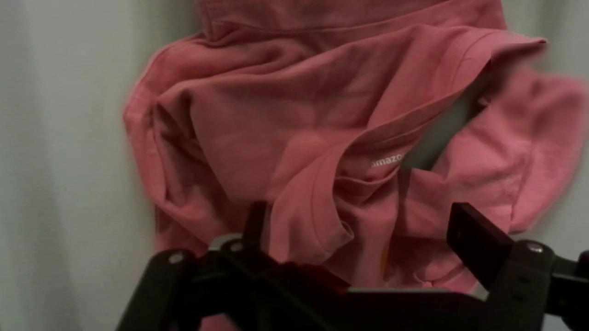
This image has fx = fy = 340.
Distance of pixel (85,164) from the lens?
147 millimetres
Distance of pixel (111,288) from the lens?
172 millimetres
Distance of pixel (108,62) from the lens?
149 millimetres
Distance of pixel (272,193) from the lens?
179 millimetres
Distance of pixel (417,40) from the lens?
172 millimetres
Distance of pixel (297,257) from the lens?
168 millimetres
